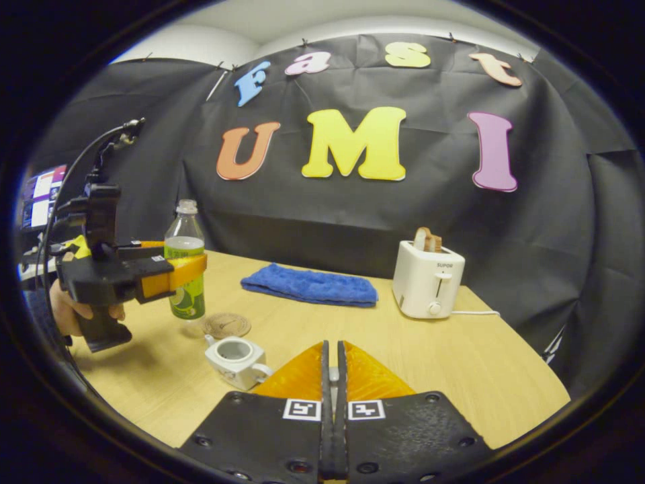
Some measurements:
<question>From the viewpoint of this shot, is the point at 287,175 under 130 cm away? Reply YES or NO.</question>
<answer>YES</answer>
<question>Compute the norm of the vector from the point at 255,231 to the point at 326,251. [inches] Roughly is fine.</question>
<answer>Approximately 12 in</answer>
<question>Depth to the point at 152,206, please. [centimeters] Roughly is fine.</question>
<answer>Approximately 89 cm</answer>
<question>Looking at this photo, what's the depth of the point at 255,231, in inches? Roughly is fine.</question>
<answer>Approximately 32 in</answer>
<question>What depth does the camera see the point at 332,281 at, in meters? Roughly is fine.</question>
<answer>Approximately 0.57 m</answer>
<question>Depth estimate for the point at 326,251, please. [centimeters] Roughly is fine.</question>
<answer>Approximately 70 cm</answer>
